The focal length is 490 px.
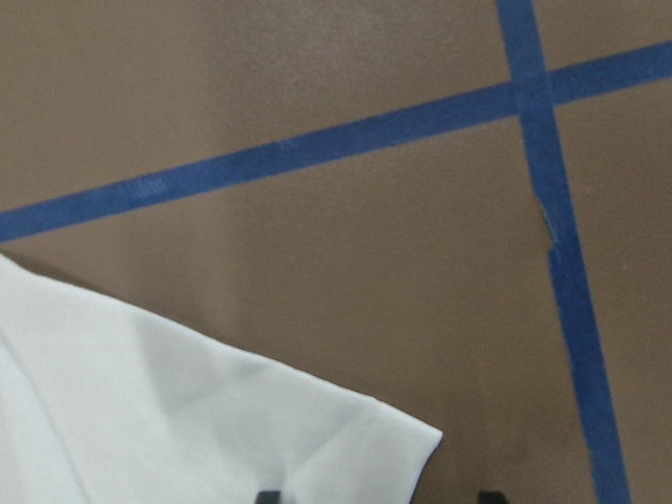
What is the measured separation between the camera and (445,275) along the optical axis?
14.9 cm

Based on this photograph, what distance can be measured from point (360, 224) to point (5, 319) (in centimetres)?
12.4

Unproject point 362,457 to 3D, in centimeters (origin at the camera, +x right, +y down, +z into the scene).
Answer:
(0.8, 6.5, 15.3)

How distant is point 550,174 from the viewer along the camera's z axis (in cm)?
14.4

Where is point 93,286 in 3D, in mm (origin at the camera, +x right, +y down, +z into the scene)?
(-82, 12, 163)

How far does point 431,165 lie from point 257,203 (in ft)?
0.18

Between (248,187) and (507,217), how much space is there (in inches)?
3.17

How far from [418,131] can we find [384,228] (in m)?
0.03

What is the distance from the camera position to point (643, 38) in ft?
0.45

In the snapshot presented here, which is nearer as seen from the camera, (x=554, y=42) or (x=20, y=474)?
(x=554, y=42)

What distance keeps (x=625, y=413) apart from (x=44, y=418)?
0.617 ft

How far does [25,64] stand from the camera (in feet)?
0.53

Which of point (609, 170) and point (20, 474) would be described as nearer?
point (609, 170)

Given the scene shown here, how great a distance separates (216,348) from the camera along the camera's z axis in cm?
15.8

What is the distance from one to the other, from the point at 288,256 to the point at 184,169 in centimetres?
4.4

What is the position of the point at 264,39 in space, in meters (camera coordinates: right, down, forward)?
(-0.023, -0.065, 0.151)

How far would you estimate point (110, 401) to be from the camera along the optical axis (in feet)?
0.53

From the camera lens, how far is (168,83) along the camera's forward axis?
15.5 cm

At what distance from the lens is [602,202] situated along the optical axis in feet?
0.47

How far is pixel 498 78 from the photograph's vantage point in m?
0.14
